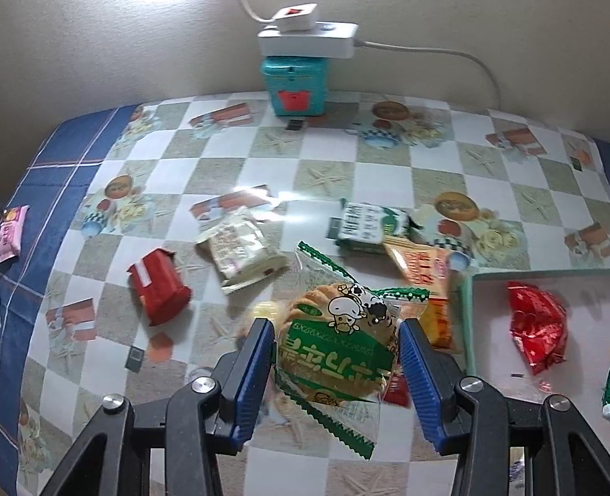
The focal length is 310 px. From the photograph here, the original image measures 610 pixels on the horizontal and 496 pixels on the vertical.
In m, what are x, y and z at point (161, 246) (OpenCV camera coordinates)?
(-0.160, -0.002, 0.319)

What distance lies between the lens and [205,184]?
35.5 centimetres

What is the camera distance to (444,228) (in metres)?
0.299

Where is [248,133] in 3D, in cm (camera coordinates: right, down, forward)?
(-7.8, -15.3, 39.6)

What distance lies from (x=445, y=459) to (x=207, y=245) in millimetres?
296

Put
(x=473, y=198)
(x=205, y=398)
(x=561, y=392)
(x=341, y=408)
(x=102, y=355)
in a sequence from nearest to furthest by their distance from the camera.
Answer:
(x=205, y=398), (x=341, y=408), (x=561, y=392), (x=102, y=355), (x=473, y=198)

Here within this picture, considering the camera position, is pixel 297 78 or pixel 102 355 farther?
pixel 297 78

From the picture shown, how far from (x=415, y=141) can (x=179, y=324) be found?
0.346 metres

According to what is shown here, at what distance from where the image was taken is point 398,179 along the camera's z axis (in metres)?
0.334

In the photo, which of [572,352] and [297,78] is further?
[297,78]

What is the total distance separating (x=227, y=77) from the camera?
425mm

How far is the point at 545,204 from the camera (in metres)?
0.302

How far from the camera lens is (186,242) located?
318mm

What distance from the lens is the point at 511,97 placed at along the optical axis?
1.200ft

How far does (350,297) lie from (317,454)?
0.173 m

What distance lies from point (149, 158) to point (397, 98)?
14.57 inches

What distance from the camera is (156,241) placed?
323 mm

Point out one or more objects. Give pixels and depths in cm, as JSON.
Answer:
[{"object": "checked tablecloth", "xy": [283, 150], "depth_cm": 37.1}, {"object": "red carton", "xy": [158, 288], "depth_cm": 26.4}, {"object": "round cracker pack", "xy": [340, 343], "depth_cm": 11.2}, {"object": "shallow box", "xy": [557, 275], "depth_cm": 23.6}]
